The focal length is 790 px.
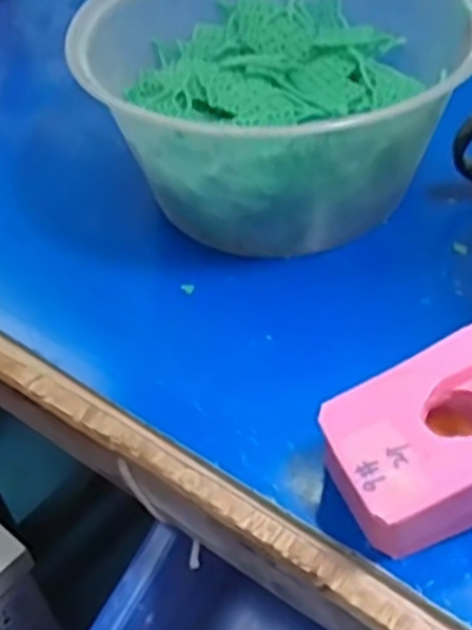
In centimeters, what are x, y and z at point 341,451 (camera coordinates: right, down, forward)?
(3.2, 4.1, 23.5)

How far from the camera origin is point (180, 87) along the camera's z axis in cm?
34.8

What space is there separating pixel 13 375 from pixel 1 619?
8.08 inches

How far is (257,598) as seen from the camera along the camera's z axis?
0.363 meters

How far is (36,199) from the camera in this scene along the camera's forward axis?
1.286 ft

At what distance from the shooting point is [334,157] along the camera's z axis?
296 mm

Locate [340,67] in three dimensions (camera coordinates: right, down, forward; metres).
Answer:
(0.047, -0.110, 0.366)

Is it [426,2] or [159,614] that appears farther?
[426,2]

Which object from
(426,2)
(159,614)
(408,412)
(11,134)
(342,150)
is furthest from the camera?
(11,134)

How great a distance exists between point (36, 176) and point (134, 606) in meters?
0.218

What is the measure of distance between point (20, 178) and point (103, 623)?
0.222 m

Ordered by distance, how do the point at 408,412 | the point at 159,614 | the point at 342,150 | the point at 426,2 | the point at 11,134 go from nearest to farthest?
the point at 408,412 < the point at 342,150 < the point at 159,614 < the point at 426,2 < the point at 11,134

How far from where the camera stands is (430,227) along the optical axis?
34.9cm

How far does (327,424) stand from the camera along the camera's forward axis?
242 millimetres

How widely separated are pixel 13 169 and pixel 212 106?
123 millimetres

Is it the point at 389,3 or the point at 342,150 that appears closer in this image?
the point at 342,150

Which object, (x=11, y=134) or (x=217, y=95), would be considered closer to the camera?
(x=217, y=95)

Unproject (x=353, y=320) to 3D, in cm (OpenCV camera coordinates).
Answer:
(4.9, 0.3, 33.2)

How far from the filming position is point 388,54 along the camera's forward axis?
0.377 meters

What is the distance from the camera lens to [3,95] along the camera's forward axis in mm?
460

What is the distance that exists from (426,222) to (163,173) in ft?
0.382

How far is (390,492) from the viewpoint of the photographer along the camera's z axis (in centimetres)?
22.3

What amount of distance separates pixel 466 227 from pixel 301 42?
11.6 cm
